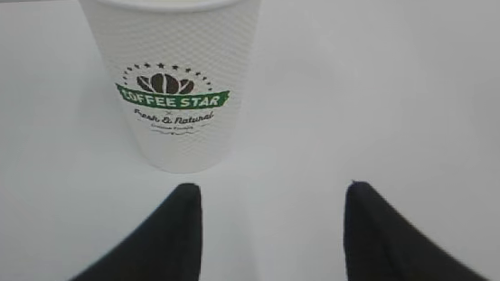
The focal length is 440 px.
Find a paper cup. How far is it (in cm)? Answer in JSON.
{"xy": [170, 51], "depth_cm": 18.8}
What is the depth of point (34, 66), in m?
0.322
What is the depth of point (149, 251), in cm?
8.1
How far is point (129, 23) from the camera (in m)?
0.178
